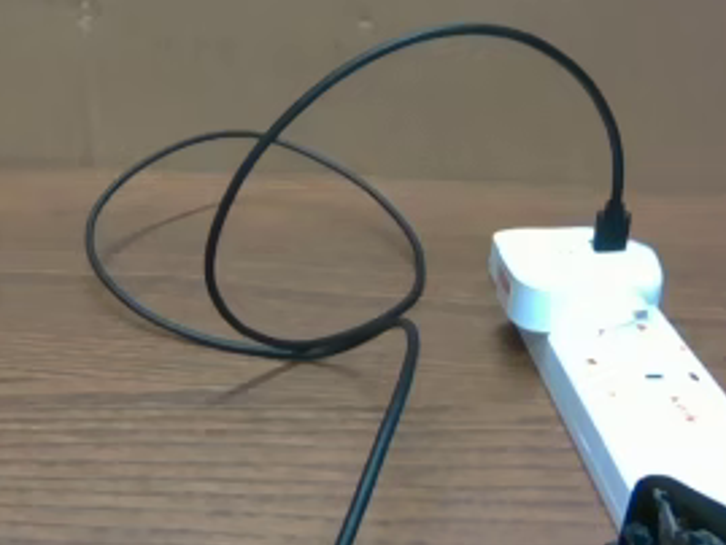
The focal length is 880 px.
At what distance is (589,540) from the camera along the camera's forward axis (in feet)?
1.173

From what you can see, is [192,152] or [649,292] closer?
[649,292]

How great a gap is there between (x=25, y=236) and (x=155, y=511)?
0.252 m

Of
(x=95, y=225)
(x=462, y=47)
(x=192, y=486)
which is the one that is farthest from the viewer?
(x=462, y=47)

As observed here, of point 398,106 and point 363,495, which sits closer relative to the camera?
point 363,495

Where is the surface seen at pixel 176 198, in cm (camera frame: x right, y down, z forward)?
(-12.7, -5.0, 58.6)

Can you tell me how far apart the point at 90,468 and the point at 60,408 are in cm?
4.3

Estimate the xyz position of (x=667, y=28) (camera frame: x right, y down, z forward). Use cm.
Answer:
(19.1, -15.8, 59.2)

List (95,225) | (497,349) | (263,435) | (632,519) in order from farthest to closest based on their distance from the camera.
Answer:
1. (95,225)
2. (497,349)
3. (263,435)
4. (632,519)

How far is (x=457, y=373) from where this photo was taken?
17.35 inches

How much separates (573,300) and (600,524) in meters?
0.101

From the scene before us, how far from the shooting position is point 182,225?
0.551 meters

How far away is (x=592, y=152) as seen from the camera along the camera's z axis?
2.077ft

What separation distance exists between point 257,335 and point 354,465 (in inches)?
3.77

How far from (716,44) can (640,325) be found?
257 millimetres

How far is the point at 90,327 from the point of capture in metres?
0.447

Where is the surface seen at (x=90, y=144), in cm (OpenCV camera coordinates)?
(-20.1, -9.4, 62.0)

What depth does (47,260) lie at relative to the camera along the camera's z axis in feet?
1.646

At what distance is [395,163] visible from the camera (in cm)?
63.4

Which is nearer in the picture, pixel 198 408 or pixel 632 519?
pixel 632 519

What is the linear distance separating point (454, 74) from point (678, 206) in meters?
0.169

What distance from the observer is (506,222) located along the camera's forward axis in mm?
583

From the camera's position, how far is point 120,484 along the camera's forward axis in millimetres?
353
